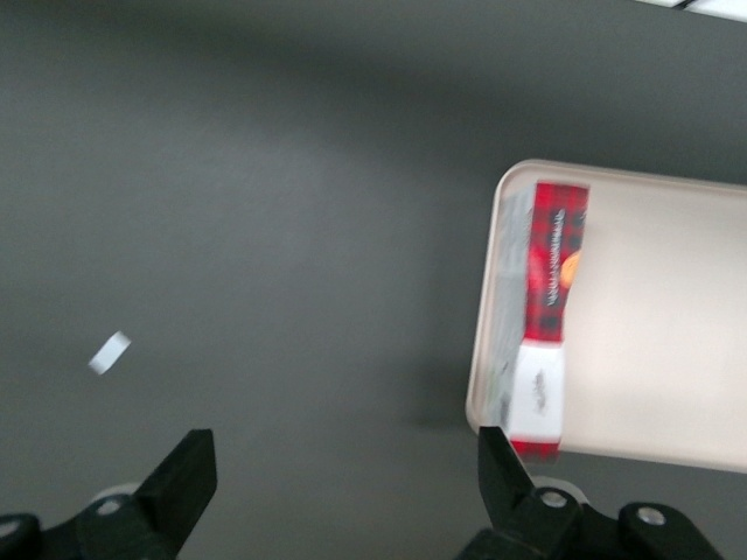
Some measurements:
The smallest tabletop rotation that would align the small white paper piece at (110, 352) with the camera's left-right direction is 48°.
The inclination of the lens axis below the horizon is 88°.
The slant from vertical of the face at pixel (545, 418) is 87°.
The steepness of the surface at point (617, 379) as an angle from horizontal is 0°.
